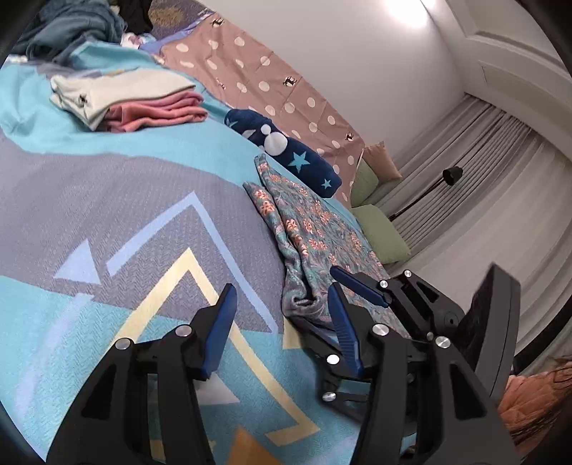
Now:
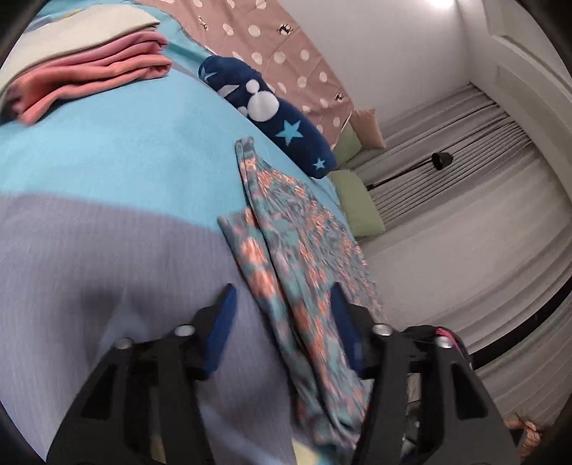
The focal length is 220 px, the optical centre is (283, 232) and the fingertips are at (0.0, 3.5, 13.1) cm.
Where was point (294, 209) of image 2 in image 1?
[297, 198]
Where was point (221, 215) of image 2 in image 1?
[244, 182]
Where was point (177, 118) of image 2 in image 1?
[217, 142]
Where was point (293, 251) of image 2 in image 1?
[296, 218]
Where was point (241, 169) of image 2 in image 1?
[258, 169]
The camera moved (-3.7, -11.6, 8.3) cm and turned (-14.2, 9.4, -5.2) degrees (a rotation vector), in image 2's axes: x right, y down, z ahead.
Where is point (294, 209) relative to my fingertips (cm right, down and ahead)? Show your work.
Match in image 1: (297, 198)
Lens distortion: small
Corrected for the turn = (297, 198) rotated by (14.2, -9.4, 5.2) degrees = (266, 138)
Disparity in y = 138 - 209 = -71 px
Pixels from centre = 138 - 232 = -94 px
Depth = (focal length * move down - pixels from centre * move ahead) / disparity = (220 * (-11.6) - (-94) * 8.3) / (-71) = (-2552 - (-780.2)) / (-71) = -1771.8 / (-71) = 25.0 cm
Right of the camera = (x - centre x) * depth / focal length = (294 - 283) * 25.0 / 220 = 1.2 cm
Down from the camera = (y - centre y) * depth / focal length = (209 - 232) * 25.0 / 220 = -2.6 cm
Offset = (right, down, depth) - fingertips = (1.2, -2.6, 25.0) - (0.0, 3.5, 13.1) = (1.2, -6.1, 11.9) cm
Would closing now pinch that exact spot? no
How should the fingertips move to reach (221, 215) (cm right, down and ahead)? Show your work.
Match in image 1: (244, 182)
Lens distortion: small
Corrected for the turn = (244, 182) rotated by (14.2, -9.4, 5.2) degrees = (207, 110)
Disparity in y = 110 - 215 = -105 px
Pixels from centre = 110 - 232 = -122 px
Depth = (focal length * move down - pixels from centre * move ahead) / disparity = (220 * (-11.6) - (-122) * 8.3) / (-105) = (-2552 - (-1012.6)) / (-105) = -1539.4 / (-105) = 14.7 cm
Right of the camera: about -4.3 cm
Down from the camera: about -1.2 cm
Offset = (right, down, depth) - fingertips = (-4.3, -1.2, 14.7) - (0.0, 3.5, 13.1) = (-4.3, -4.7, 1.6) cm
Would closing now pinch that exact spot? no
